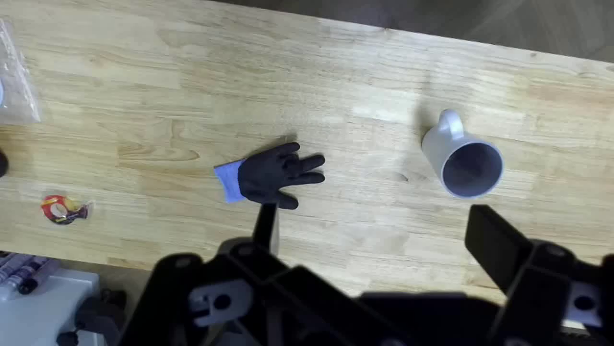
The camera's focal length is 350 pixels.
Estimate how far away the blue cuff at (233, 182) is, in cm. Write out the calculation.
Real span ≈ 7.1 cm
Opposite edges: (228, 163), (238, 200)
Span in the image = √((238 − 228)² + (200 − 163)²) = 38 px
Distance from the camera = focal length × real span ÷ span in the image = 350 × 7.1 ÷ 38 = 65.4 cm
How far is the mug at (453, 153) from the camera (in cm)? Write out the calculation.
Real span ≈ 13.2 cm
Opposite edges: (428, 130), (492, 188)
Span in the image = √((492 − 428)² + (188 − 130)²) = 86 px
Distance from the camera = focal length × real span ÷ span in the image = 350 × 13.2 ÷ 86 = 53.7 cm
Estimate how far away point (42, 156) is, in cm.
63.0
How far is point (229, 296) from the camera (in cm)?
11.3
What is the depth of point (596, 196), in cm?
62.8
